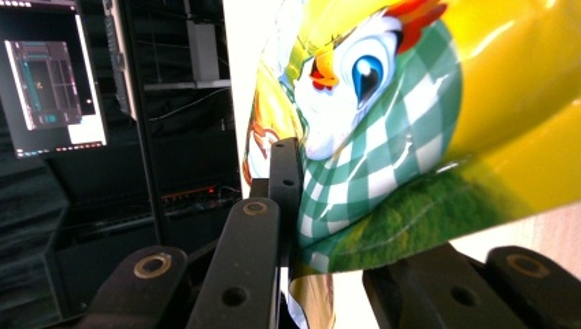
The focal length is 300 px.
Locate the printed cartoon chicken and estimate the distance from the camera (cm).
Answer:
(370,103), 6.1 cm

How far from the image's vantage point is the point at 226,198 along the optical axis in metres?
1.878

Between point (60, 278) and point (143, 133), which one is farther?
point (60, 278)

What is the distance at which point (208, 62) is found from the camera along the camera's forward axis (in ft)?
5.152

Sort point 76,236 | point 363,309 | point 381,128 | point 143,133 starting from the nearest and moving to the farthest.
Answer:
1. point 381,128
2. point 363,309
3. point 143,133
4. point 76,236

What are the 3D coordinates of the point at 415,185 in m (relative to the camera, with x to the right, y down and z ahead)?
(0.025, 0.004, 0.058)

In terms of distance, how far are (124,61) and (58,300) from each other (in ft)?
3.675

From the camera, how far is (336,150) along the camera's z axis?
0.232 ft

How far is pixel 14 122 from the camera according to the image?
127.4 cm

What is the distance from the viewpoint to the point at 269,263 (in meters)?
0.059

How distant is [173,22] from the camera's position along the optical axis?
173.7 centimetres

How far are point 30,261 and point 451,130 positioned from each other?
7.379ft

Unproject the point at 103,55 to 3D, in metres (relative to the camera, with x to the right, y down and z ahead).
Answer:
(-0.962, -0.562, 1.521)

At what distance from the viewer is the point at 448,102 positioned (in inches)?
1.93

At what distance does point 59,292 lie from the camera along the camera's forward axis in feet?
4.408

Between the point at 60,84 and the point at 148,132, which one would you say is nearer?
the point at 148,132

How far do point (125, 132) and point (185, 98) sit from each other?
38.5cm

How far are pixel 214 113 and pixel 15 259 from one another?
135.7cm
